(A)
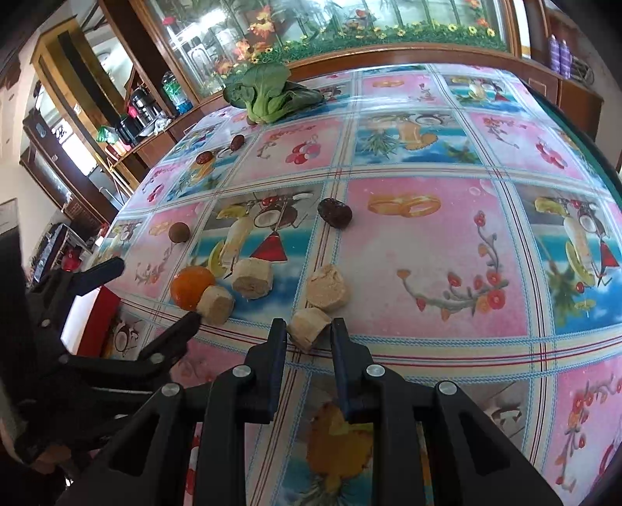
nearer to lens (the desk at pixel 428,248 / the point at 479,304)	the point at 479,304
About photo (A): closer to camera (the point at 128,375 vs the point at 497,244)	the point at 128,375
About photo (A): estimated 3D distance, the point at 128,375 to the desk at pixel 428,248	7.3 inches
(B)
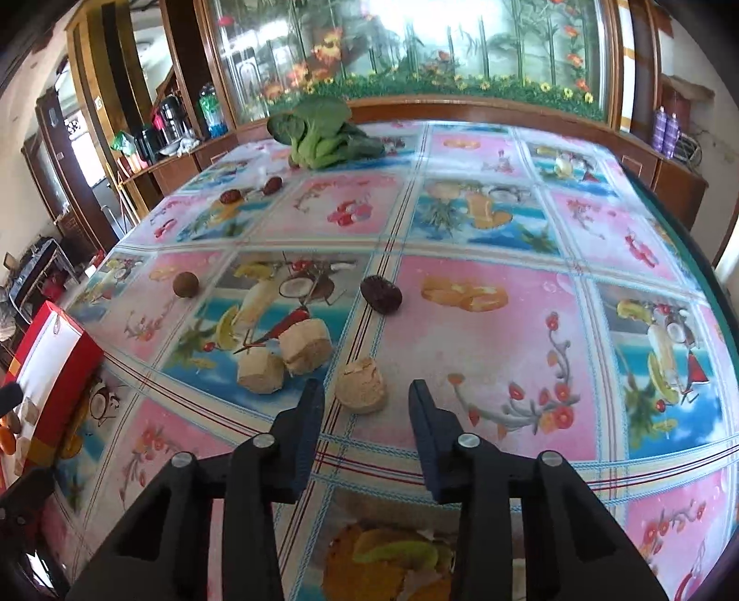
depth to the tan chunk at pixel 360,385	4.5 inches
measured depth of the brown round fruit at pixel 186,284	7.7 inches
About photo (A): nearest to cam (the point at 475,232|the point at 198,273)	the point at 475,232
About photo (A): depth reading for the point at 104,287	7.3 inches
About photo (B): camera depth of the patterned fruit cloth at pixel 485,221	8.4 inches
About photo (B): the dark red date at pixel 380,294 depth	6.1 inches
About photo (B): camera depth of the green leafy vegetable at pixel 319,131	11.9 inches
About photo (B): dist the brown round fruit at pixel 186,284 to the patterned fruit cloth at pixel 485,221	9.8 inches
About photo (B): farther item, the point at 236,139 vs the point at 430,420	the point at 236,139
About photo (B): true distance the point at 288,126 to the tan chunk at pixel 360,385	13.9 inches
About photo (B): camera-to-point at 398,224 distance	8.7 inches
